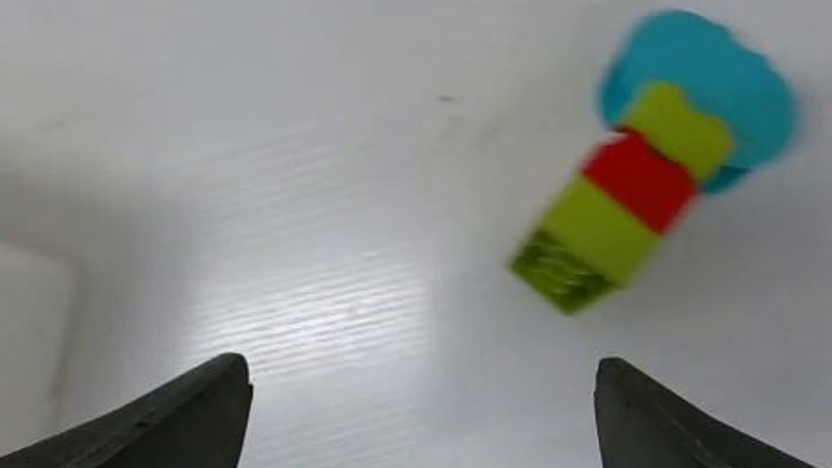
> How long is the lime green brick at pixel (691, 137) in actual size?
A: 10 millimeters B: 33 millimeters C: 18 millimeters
B
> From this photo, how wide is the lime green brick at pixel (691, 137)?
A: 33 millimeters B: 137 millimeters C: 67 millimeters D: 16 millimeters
D
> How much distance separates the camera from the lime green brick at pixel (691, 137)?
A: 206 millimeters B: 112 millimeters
A
